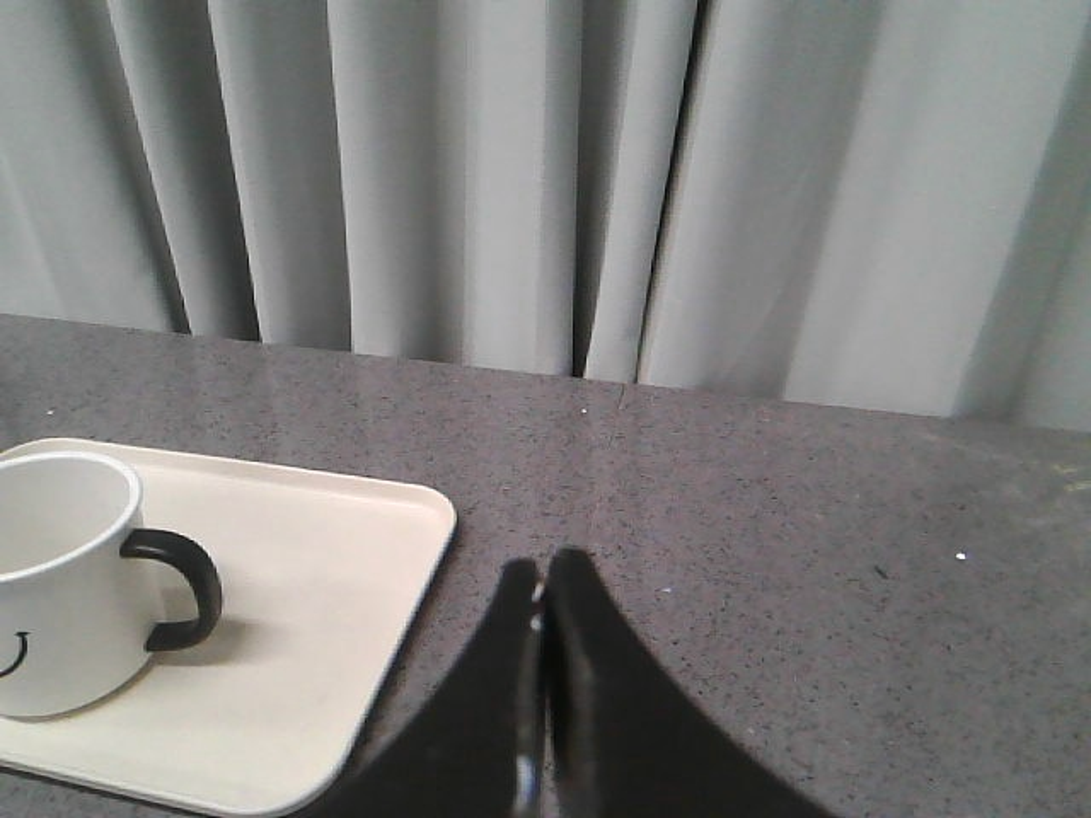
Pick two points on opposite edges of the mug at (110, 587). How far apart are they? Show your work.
True span ~ 10.6 cm
Opposite edges: (110, 457), (110, 692)
Apparent span = 692 - 457 = 235 px
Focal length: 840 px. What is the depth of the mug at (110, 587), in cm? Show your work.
Depth = focal length * true span / apparent span = 840 * 10.6 / 235 = 37.9 cm
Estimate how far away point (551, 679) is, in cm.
9.1
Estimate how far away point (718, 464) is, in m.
0.57
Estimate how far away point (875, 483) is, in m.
0.56
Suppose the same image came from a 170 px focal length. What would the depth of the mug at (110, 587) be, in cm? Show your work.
Depth = focal length * true span / apparent span = 170 * 10.6 / 235 = 7.7 cm
